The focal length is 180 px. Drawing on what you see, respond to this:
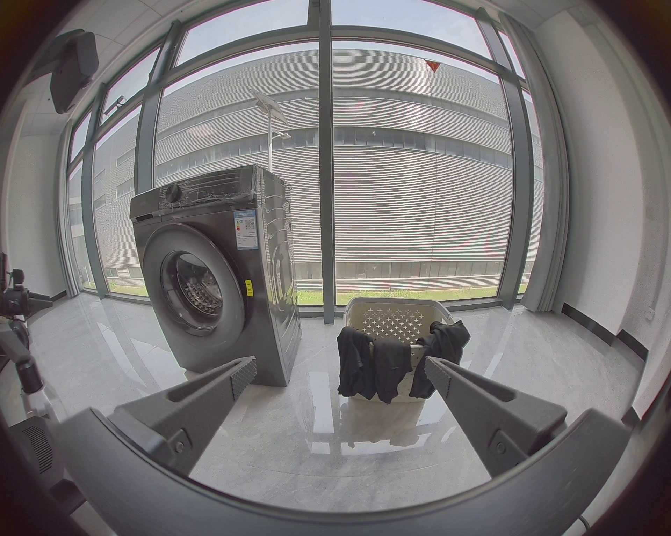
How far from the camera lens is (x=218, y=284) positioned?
0.499m

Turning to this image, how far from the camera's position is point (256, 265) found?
0.503 meters

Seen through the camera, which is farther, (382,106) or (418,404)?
(382,106)

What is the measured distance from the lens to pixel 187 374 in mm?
658

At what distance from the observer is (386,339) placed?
512 mm

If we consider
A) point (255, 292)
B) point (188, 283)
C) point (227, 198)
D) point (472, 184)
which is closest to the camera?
point (227, 198)

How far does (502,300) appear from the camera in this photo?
1.198 metres

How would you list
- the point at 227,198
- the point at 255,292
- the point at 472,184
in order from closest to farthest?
1. the point at 227,198
2. the point at 255,292
3. the point at 472,184

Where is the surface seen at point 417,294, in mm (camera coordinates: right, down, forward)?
(607, 201, 1272)

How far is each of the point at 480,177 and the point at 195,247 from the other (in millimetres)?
1656

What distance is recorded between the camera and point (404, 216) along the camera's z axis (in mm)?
1100

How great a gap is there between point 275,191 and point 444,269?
3.983 feet

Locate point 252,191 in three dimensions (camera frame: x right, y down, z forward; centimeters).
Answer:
(-22.0, -20.2, 43.4)

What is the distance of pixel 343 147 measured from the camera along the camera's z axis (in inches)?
38.43

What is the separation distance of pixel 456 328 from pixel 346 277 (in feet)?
2.708

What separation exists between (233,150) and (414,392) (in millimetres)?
1557

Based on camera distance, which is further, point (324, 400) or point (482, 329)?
point (482, 329)

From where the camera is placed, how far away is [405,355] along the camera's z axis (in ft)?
1.574

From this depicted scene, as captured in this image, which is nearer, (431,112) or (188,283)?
(188,283)

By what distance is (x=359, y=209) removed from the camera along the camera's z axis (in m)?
1.091

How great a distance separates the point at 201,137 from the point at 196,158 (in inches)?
6.38

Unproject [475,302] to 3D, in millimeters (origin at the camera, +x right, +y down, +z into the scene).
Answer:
(1138, 280, 1243)

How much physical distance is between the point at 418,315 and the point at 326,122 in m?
1.058
